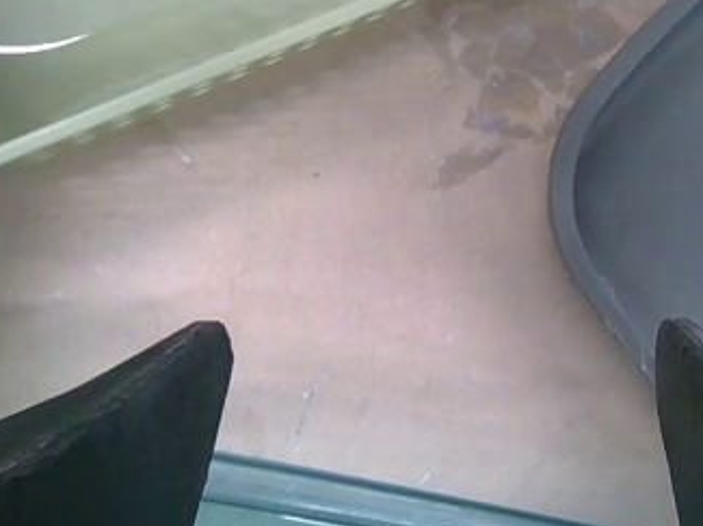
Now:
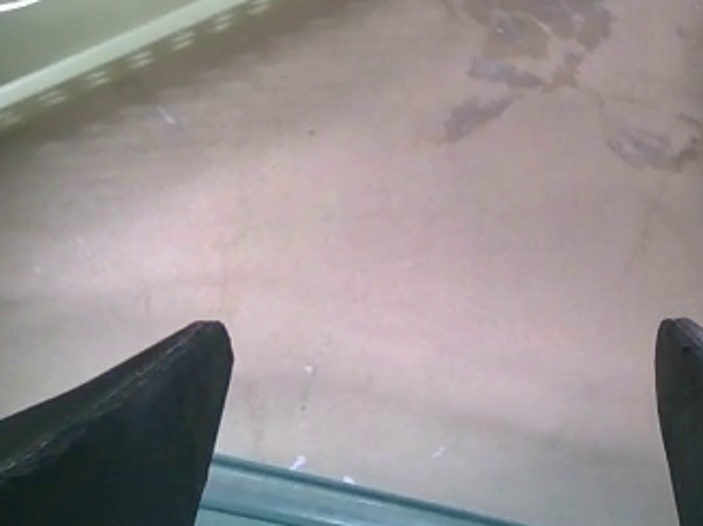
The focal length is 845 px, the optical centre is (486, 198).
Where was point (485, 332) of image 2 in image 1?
[472, 366]
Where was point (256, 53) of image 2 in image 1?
[268, 100]
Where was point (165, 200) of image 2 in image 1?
[178, 233]
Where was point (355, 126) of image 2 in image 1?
[357, 170]
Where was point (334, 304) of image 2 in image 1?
[331, 335]
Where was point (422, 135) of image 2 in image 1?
[419, 180]
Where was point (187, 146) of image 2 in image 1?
[200, 184]
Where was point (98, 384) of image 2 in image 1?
on the gripper
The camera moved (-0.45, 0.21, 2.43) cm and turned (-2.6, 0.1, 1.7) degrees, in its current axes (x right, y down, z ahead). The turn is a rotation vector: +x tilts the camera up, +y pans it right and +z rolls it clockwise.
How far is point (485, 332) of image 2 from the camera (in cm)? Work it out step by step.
Same point in image 1: (472, 366)
Lens distortion: small
Corrected for the turn = (472, 366) rotated by (2.6, -0.1, -1.7) degrees = (475, 327)
Shift in x = 475 - 485 = -10 px
Pixels from centre = 475 - 486 = -11 px
Depth = (focal length · move right - pixels from centre · move ahead) / shift = (845 · (-0.45) - (-11) · 2.43) / (-10) = (-380.25 - (-26.73)) / (-10) = -353.52 / (-10) = 35.4 cm
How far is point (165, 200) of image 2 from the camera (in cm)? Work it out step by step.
Same point in image 1: (178, 233)
Lens distortion: small
Corrected for the turn = (178, 233) rotated by (2.6, -0.1, -1.7) degrees = (177, 204)
Shift in x = 177 - 165 = 12 px
Pixels from centre = 177 - 486 = -309 px
Depth = (focal length · move right - pixels from centre · move ahead) / shift = (845 · (-0.45) - (-309) · 2.43) / 12 = (-380.25 - (-750.87)) / 12 = 370.62 / 12 = 30.9 cm
